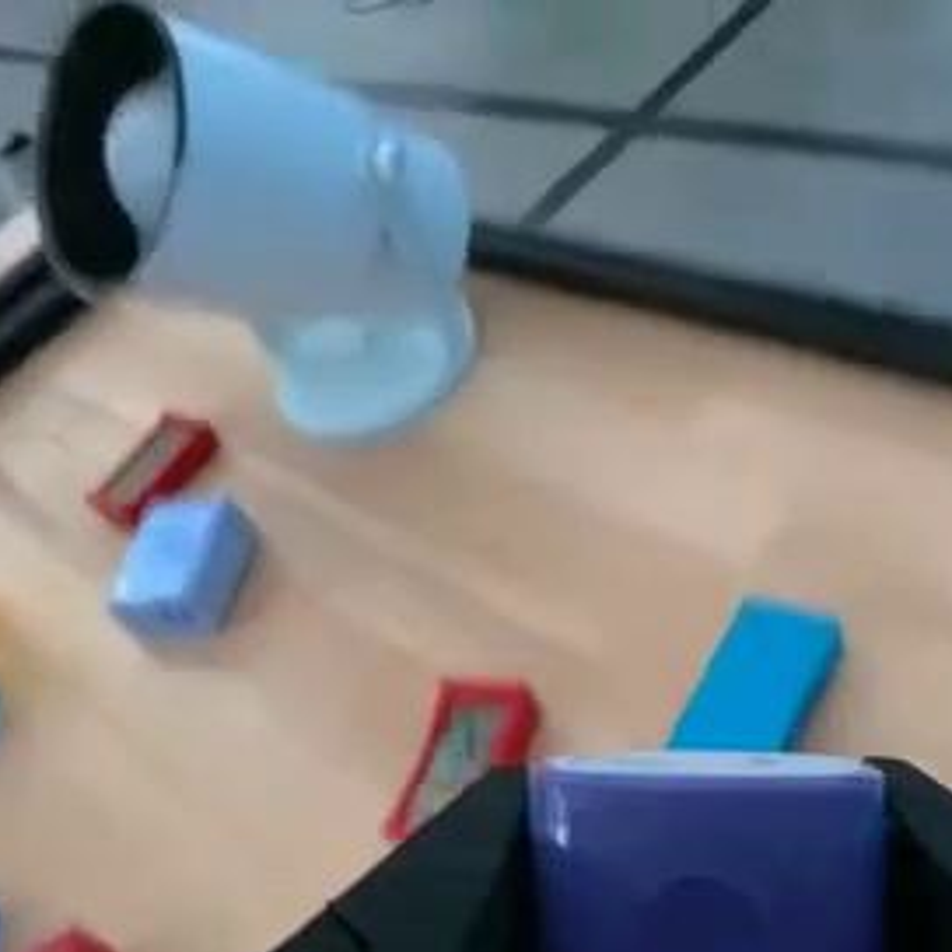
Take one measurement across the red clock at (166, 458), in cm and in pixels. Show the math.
True span ≈ 6.6 cm
Edges: (106, 519), (205, 420)
Span in pixels = √((205 - 106)² + (519 - 420)²) = 140 px
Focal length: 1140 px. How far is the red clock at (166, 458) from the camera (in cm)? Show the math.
Distance = focal length · true span / span in pixels = 1140 · 6.6 / 140 = 53.7 cm
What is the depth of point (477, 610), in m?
0.438
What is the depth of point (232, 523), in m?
0.488
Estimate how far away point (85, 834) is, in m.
0.434
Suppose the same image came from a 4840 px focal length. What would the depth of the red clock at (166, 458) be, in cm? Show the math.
Distance = focal length · true span / span in pixels = 4840 · 6.6 / 140 = 228.2 cm
